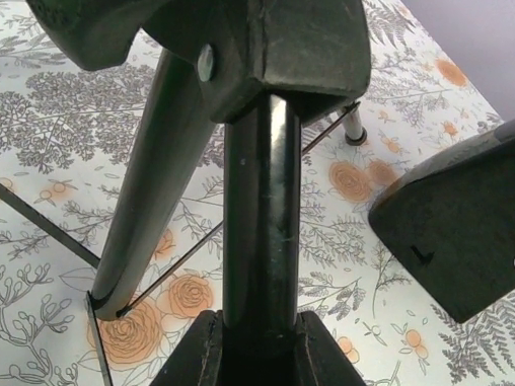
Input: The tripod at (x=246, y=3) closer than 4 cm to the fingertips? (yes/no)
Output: no
